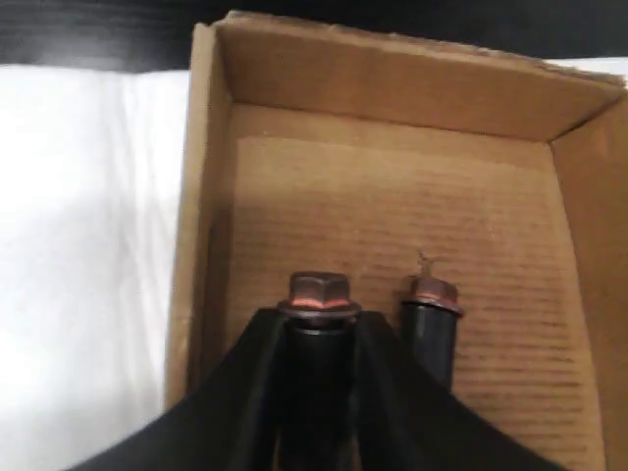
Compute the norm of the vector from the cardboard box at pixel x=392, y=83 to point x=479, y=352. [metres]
0.097
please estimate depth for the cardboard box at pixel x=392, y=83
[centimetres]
16.6
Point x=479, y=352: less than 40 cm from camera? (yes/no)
yes
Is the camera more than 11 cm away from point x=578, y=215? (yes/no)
yes
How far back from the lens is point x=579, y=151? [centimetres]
18.8
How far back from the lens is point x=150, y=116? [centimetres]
17.0
